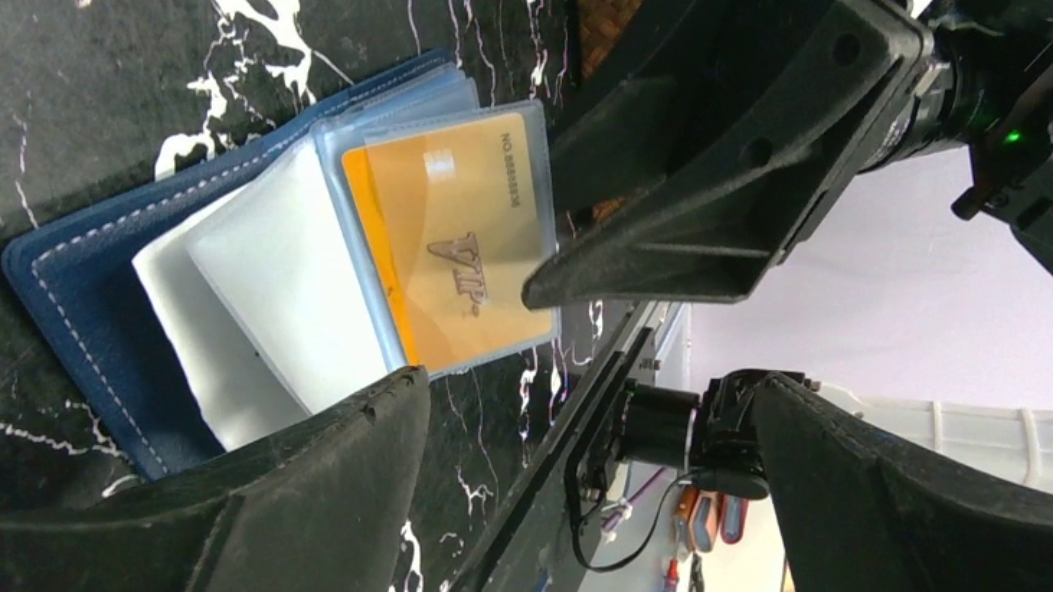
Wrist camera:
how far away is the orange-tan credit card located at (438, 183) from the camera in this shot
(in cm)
Roughly 18.7 cm from the viewpoint.
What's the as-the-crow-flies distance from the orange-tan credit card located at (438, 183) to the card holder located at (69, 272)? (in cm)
About 9.3 cm, straight-line.
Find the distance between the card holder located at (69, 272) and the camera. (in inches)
4.6 in, roughly.
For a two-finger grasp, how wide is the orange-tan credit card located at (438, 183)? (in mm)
That'd be about 53 mm.
